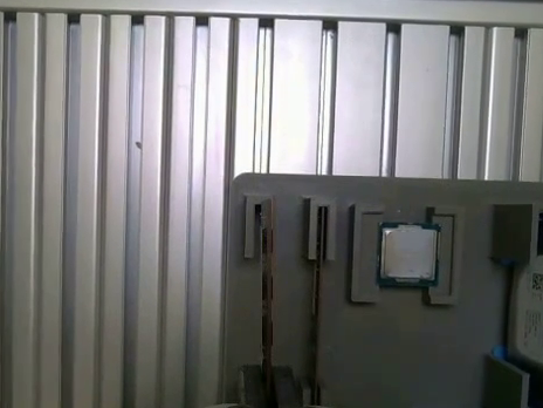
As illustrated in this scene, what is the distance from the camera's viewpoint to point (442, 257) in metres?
0.279

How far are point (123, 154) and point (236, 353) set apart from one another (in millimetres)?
142

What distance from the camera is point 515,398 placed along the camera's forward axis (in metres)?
0.257

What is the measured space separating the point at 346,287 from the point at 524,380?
0.105m

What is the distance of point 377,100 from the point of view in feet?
0.970

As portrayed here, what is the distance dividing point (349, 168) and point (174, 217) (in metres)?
0.112

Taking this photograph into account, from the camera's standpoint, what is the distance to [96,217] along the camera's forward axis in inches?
11.02

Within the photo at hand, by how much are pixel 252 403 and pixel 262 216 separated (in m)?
0.152

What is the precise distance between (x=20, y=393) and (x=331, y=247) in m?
0.215

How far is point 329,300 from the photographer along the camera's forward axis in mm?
282

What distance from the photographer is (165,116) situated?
0.286 m

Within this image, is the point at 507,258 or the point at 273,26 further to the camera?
the point at 273,26

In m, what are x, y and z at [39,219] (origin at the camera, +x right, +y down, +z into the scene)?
(-0.145, 0.010, 0.277)

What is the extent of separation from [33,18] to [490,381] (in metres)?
0.356

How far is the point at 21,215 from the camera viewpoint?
27.6 cm

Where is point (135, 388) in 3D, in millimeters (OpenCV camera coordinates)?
(-86, 116, 278)

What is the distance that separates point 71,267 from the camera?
27.8cm

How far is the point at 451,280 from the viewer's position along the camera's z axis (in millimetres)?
279

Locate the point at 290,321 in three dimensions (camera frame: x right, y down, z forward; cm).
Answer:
(1.2, 7.2, 28.0)
